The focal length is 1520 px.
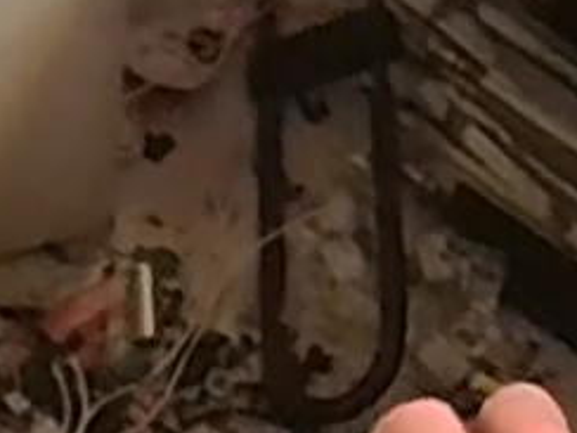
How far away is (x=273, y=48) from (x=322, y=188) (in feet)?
0.331

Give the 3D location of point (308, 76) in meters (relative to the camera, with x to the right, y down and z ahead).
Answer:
(0.012, -0.086, 0.932)

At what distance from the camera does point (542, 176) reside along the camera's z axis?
2.883ft

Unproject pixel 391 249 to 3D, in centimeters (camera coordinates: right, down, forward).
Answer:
(5.5, 1.8, 81.6)

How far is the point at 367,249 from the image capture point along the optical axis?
84.3 centimetres

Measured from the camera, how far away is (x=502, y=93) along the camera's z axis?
904mm

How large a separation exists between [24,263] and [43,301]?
0.024 m

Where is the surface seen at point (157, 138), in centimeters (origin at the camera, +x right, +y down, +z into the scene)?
(-7.8, -4.6, 90.3)

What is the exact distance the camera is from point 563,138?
89.3cm

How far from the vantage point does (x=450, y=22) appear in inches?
36.37

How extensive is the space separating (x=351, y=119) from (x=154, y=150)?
121mm

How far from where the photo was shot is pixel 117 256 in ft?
2.849

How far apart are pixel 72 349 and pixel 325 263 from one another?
146 millimetres

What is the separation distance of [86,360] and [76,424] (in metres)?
0.043

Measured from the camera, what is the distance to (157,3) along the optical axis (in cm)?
93.5

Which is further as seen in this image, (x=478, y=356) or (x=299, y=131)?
(x=299, y=131)

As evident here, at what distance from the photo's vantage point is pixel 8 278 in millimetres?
854

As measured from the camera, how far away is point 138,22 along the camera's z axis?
92.5 centimetres

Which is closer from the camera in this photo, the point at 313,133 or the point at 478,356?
the point at 478,356

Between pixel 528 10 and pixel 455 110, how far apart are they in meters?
0.092
